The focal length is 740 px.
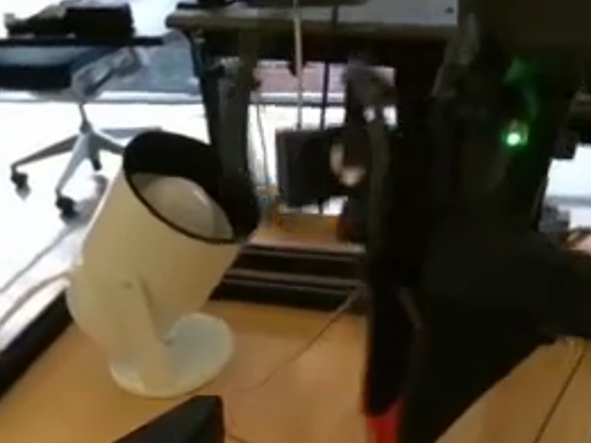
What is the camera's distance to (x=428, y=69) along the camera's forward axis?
94.5cm

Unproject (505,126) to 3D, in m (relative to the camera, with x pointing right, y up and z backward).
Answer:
(0.080, 0.036, -0.280)

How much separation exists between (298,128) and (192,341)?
374mm

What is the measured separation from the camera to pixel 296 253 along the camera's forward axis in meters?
0.721

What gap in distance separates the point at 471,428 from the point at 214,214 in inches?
9.62

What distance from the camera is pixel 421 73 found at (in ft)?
3.123

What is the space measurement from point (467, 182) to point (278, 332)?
1.257 ft

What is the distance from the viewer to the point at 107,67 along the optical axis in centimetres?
277.2

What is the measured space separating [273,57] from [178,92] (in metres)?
2.497

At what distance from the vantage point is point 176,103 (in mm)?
3489

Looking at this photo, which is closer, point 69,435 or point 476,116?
point 476,116

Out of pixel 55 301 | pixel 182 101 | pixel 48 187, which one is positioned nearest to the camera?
pixel 55 301

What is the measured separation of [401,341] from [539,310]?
4.61 inches

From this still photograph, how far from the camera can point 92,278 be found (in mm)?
552

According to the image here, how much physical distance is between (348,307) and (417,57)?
0.417 m

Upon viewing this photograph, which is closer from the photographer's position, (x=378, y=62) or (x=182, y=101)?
(x=378, y=62)

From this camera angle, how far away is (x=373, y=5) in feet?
3.324

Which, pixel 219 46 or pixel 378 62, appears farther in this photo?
pixel 219 46

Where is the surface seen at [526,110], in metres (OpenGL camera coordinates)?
(0.087, 0.042, -0.279)

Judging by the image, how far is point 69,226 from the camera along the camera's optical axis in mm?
2760

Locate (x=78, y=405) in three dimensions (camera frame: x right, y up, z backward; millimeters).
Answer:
(-172, -146, -580)

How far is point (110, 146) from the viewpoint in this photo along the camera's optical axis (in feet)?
9.984

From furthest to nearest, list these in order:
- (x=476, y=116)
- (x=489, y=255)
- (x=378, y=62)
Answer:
(x=378, y=62)
(x=476, y=116)
(x=489, y=255)
